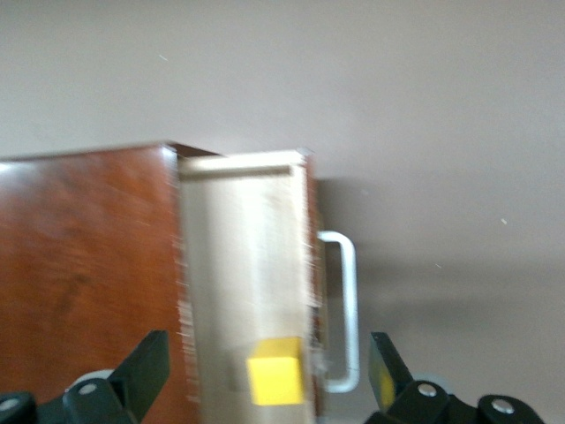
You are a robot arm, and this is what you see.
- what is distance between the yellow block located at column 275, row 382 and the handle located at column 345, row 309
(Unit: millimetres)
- 183 mm
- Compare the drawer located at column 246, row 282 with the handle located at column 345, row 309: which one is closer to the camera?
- the drawer
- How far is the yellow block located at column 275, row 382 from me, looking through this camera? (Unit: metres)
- 0.347 m
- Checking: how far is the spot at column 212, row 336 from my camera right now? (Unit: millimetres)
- 361 mm
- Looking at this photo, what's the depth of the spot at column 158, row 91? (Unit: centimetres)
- 51.5 cm
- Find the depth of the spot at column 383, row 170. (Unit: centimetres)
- 47.5 cm
